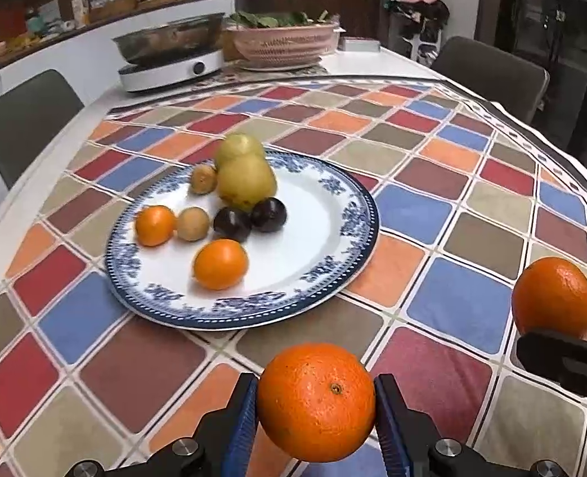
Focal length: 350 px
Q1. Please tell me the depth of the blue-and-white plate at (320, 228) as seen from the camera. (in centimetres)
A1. 26.7 cm

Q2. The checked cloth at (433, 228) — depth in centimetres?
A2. 27.0 cm

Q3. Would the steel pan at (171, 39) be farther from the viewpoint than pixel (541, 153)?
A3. yes

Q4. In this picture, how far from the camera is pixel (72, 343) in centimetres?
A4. 19.8 cm

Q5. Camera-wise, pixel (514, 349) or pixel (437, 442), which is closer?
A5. pixel (437, 442)

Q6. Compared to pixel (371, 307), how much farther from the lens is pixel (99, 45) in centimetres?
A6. 122.2 cm

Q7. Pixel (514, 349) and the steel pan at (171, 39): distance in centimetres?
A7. 74.8 cm

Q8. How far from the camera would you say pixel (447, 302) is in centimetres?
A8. 21.1 cm

